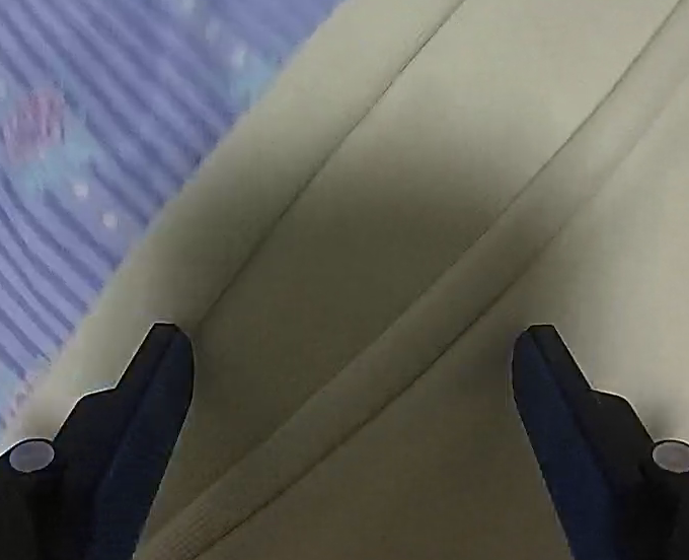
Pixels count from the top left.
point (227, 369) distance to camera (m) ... 0.133
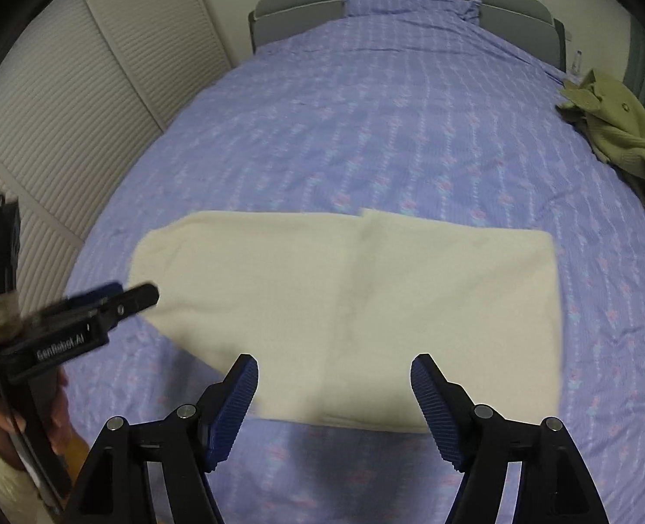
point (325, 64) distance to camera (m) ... 0.748
